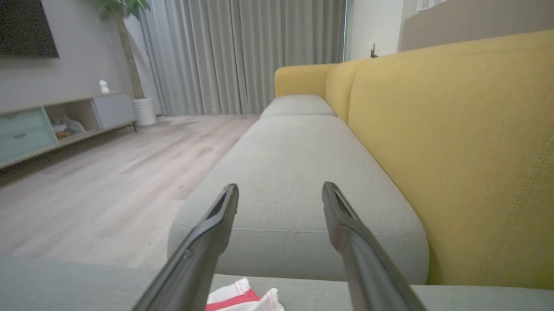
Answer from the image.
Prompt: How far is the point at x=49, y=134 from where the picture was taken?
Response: 1.64 metres

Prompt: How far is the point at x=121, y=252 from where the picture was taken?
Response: 0.83 metres

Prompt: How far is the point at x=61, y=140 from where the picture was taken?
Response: 1.79 metres

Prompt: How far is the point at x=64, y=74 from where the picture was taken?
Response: 2.03 metres

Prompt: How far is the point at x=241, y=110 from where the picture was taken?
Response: 3.39 metres

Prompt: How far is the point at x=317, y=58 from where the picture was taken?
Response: 3.00 metres

